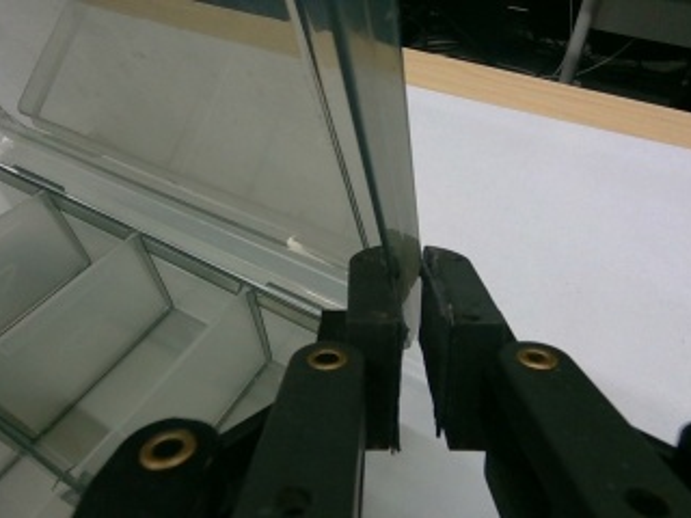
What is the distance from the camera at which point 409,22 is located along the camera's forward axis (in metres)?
1.809

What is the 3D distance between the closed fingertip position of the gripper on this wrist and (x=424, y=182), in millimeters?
139

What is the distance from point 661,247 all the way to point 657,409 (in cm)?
8.2

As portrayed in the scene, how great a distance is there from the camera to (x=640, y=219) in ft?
0.700

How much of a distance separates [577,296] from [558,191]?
0.223 feet

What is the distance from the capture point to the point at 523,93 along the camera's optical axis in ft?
1.109

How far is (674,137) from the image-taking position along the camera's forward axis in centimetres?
29.3

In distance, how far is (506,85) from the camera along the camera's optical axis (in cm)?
34.7

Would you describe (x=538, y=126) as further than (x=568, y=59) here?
No

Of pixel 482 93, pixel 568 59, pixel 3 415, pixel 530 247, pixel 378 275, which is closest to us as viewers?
pixel 378 275

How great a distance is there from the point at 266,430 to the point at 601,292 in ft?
0.568

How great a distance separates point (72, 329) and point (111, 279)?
19 mm

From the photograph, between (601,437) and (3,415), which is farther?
(3,415)

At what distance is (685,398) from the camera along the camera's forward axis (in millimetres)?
154

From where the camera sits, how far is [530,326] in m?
0.177

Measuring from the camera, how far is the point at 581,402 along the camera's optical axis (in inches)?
2.32

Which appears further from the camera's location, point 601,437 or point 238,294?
point 238,294

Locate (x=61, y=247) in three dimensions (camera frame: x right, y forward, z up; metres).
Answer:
(-0.114, 0.192, 0.005)

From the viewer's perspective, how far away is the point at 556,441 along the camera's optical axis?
2.08 inches

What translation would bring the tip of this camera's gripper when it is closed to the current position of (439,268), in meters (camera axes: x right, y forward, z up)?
(0.005, -0.018, 0.004)

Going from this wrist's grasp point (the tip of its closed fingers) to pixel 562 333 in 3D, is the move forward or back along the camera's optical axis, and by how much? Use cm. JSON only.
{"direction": "forward", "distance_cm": 6.2}

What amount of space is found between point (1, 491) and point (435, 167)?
0.716 ft

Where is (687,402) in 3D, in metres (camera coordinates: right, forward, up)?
(0.116, 0.153, -0.049)

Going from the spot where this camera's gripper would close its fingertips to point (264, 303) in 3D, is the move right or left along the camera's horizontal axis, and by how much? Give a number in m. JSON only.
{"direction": "left", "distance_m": 0.038}

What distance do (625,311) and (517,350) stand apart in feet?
0.451

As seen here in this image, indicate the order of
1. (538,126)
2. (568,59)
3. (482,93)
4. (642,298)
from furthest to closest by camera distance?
(568,59) > (482,93) > (538,126) > (642,298)

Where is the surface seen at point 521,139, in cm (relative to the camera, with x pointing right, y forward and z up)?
(10.0, 26.2, 6.8)
